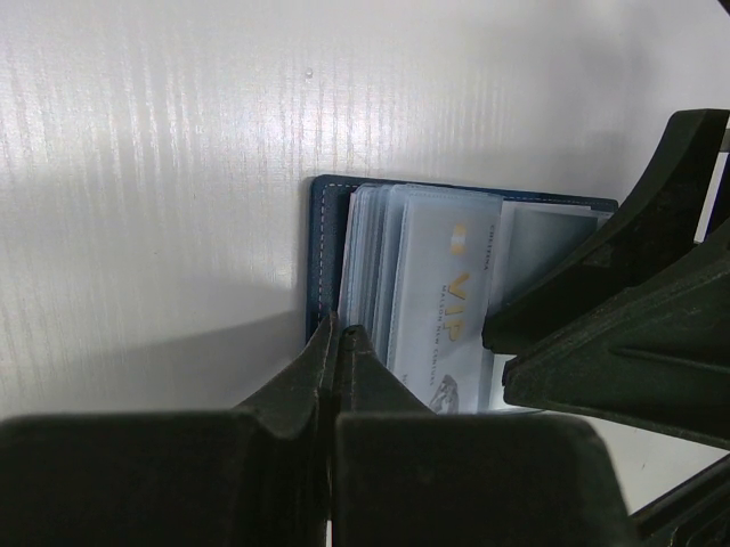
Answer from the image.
### Camera-wise, the surface at <267, 365> or the surface at <567, 317>, which is closer?
A: the surface at <267, 365> B: the surface at <567, 317>
A

### Depth to the surface at <62, 24>, please.
A: 186 millimeters B: 108 millimeters
B

### How far from the camera would you say the surface at <13, 230> is?
A: 569 millimeters B: 329 millimeters C: 190 millimeters D: 110 millimeters
D

### How far away from the viewer does the surface at <415, 100> sit?
A: 59 millimeters B: 97 millimeters C: 35 millimeters D: 161 millimeters
D

### depth check: the surface at <282, 356> beyond the surface at <75, 132>?
A: No B: Yes
B

